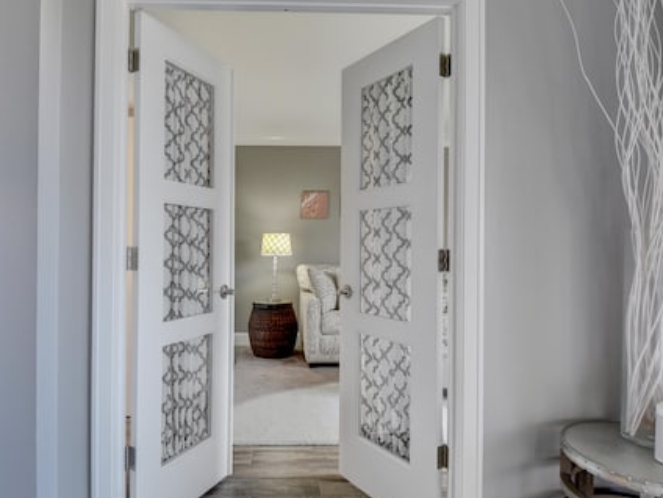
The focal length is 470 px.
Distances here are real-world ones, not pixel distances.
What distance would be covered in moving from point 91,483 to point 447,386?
4.37 ft

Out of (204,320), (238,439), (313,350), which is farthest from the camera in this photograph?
(313,350)

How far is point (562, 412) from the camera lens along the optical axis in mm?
1782

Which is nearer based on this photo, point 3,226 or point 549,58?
point 3,226

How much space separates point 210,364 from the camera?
2139mm

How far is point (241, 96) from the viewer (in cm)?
385

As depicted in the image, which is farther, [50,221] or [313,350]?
[313,350]

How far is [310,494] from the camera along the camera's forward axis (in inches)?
83.6

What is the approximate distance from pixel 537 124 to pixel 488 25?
15.4 inches

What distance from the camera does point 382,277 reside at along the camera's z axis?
2091 millimetres

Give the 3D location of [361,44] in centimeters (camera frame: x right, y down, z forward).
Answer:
(18, -127, 295)

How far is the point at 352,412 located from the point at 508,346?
83cm

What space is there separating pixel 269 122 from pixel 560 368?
3.71 metres

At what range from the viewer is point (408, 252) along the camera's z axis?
1.96 meters

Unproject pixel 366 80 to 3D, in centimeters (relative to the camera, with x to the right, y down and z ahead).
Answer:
(15, -77, 218)

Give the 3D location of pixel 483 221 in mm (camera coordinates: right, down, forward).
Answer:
(531, -97, 1728)

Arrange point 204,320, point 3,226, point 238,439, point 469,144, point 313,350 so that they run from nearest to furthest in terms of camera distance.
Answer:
1. point 3,226
2. point 469,144
3. point 204,320
4. point 238,439
5. point 313,350

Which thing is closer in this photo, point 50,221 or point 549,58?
point 50,221

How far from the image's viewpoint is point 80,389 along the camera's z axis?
5.13ft

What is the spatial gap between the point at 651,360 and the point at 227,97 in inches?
76.5

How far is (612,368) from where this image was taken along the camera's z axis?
180 centimetres

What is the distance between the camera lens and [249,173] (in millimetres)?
5485

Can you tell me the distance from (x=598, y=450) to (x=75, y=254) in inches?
69.8
